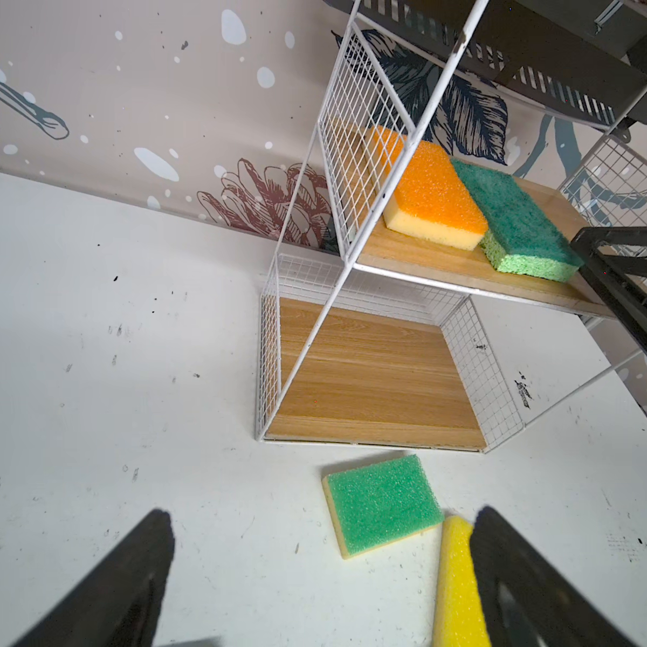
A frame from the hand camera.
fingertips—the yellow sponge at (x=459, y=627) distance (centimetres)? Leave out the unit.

33.6

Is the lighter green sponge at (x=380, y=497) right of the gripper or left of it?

right

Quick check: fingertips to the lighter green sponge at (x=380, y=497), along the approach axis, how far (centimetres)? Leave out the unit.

19.4

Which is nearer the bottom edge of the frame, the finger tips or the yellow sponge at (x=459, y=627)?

the yellow sponge at (x=459, y=627)

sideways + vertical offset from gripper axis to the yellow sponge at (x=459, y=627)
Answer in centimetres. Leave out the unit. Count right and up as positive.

(12.7, -29.0)

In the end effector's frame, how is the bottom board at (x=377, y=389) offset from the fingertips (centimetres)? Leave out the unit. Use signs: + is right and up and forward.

(7.9, -20.0, 31.4)

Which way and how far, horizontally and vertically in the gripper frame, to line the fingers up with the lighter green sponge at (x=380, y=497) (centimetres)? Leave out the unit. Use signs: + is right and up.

(6.7, -23.6)

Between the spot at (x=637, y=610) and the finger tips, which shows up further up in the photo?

the finger tips

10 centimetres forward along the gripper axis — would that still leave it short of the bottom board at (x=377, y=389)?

yes

